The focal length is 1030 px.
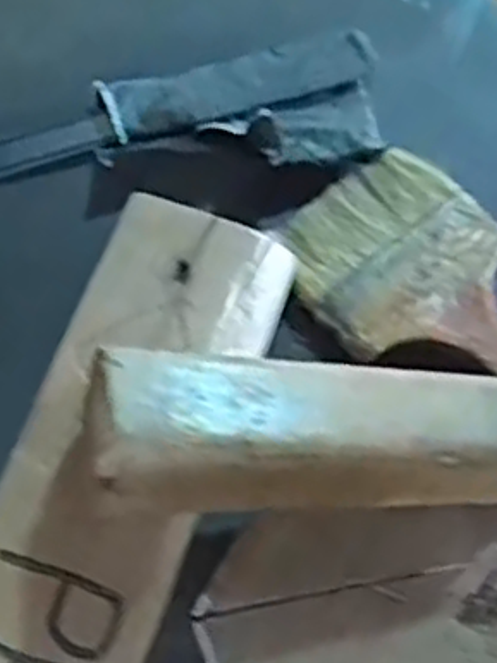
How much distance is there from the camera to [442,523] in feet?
1.277

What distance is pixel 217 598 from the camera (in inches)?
14.76

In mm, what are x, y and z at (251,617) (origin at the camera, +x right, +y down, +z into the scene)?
(1, 104, 369)

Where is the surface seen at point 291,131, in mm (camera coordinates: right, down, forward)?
(19, -90, 471)

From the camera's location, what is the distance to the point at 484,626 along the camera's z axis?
378 mm

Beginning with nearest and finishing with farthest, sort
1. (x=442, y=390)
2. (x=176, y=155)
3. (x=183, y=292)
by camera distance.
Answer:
(x=442, y=390) → (x=183, y=292) → (x=176, y=155)

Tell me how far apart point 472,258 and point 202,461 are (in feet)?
0.578

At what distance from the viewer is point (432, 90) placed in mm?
508

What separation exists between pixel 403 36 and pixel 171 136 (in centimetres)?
13.2

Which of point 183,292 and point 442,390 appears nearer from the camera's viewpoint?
point 442,390

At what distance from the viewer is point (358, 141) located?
470mm

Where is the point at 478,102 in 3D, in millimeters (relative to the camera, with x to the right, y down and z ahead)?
(110, -110, 504)

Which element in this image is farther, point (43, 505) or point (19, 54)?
point (19, 54)

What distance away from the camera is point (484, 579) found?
38.4 cm

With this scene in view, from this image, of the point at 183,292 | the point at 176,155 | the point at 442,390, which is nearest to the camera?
the point at 442,390

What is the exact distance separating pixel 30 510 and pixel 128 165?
171 mm

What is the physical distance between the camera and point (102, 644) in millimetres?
352

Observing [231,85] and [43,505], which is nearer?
[43,505]

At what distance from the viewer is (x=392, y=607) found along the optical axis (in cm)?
37.6

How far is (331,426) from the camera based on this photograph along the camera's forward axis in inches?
13.51

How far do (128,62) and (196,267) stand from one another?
0.420ft

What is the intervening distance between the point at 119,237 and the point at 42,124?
9.0cm

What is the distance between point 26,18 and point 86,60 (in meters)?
0.039
